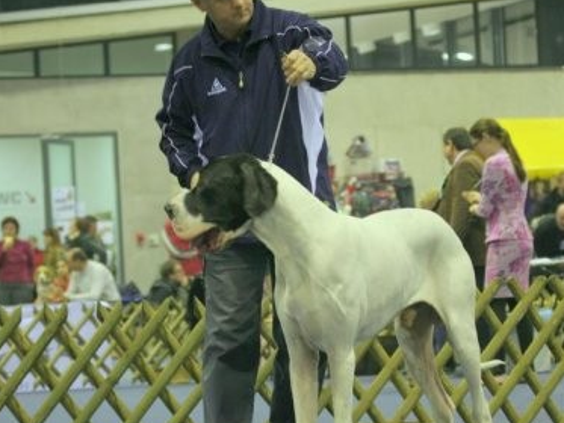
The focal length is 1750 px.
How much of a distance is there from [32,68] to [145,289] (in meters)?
3.22

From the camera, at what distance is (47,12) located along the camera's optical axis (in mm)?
22108

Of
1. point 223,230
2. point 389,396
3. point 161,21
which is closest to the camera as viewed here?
point 223,230

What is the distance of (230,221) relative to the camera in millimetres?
5314

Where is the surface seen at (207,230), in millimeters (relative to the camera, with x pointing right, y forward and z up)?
(-225, 5310, -57)

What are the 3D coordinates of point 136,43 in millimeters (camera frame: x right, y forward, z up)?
(-1909, 23081, 2217)

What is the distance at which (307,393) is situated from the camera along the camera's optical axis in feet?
18.1

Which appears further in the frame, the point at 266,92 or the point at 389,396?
the point at 389,396

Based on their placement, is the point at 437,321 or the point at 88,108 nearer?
the point at 437,321

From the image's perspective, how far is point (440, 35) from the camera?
24.4 m

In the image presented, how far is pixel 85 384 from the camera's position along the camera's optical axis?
1279 centimetres

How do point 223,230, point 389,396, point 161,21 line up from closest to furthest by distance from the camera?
point 223,230 < point 389,396 < point 161,21

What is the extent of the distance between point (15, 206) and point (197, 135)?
16.9 meters

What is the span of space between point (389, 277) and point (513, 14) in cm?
1985

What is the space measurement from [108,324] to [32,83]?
51.0ft

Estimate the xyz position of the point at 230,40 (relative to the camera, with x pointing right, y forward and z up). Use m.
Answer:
(-0.17, 5.78, 0.57)

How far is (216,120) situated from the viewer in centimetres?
577

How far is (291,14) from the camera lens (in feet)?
19.2

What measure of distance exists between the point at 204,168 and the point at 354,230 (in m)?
0.52

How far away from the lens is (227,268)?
18.9 ft

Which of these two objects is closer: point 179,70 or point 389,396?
point 179,70

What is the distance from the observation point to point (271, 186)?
5.32 m

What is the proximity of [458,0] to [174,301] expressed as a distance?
1228 cm
